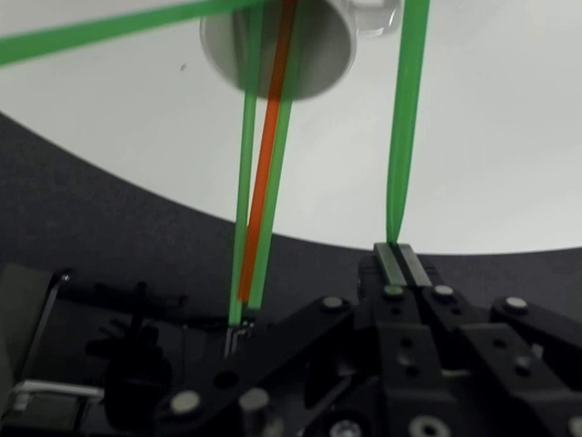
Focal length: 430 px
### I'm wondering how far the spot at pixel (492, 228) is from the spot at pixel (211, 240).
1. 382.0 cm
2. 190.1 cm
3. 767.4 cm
2

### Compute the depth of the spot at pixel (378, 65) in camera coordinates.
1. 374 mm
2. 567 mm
1

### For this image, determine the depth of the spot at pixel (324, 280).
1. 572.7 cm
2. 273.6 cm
2

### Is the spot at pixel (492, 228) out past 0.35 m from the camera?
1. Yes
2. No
1

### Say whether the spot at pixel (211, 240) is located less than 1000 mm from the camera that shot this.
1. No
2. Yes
1

